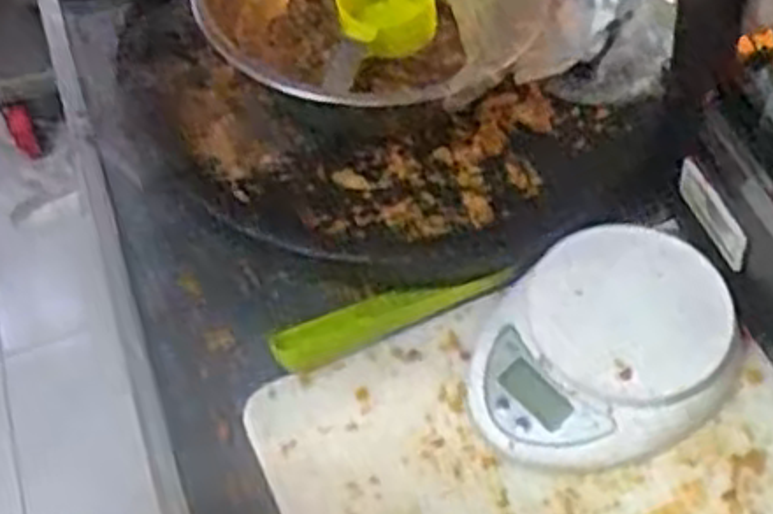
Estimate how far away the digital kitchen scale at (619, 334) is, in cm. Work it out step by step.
Endpoints: (473, 351), (741, 351)
True span ≈ 14.1 cm
Span in the image = 741 - 473 = 268 px
Focal length ≈ 1140 px
Depth = focal length · true span / span in the image = 1140 · 14.1 / 268 = 60.0 cm
